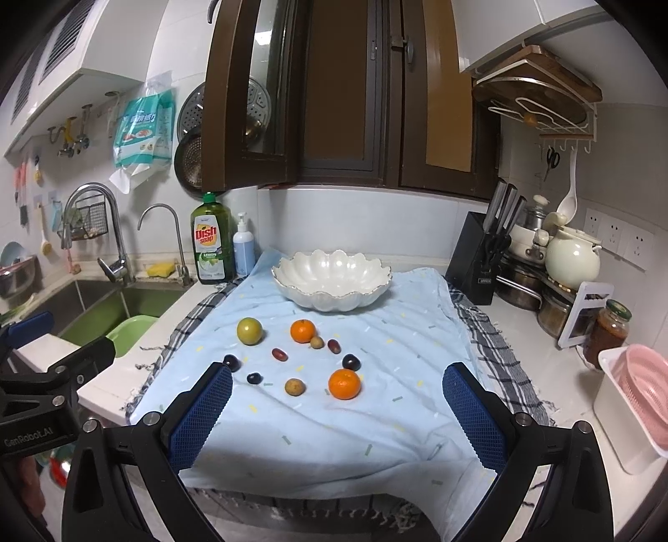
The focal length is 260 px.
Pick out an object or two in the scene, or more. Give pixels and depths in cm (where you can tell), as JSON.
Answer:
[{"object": "pink strainer", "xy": [643, 388]}, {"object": "white scalloped bowl", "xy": [332, 277], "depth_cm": 70.5}, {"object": "light blue cloth", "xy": [334, 417], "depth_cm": 30.6}, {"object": "jar", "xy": [608, 329]}, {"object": "knife block", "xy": [480, 258], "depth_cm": 57.0}, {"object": "green apple", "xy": [249, 330], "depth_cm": 42.6}]

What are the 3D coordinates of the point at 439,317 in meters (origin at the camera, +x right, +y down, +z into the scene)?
(0.231, 0.068, 0.549)

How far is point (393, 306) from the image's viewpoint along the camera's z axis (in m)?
0.588

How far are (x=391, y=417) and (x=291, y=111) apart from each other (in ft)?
2.462

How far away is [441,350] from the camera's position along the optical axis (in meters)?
0.437

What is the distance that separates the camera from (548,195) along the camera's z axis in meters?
0.541

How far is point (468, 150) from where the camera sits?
2.246ft

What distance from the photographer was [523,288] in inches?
22.30

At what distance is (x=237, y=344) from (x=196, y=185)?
48.6cm

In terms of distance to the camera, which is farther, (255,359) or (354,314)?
(354,314)

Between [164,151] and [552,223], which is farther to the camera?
[164,151]

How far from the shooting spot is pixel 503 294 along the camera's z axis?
64.0 cm

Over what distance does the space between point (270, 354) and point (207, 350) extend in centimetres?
11.8

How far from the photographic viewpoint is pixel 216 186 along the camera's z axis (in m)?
0.407

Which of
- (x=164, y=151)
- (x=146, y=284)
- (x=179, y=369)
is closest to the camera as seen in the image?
(x=179, y=369)

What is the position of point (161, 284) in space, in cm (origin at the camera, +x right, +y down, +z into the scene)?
(-56.2, -0.8, 68.5)

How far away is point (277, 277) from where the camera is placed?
58.8 centimetres

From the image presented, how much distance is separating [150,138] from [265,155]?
418 mm
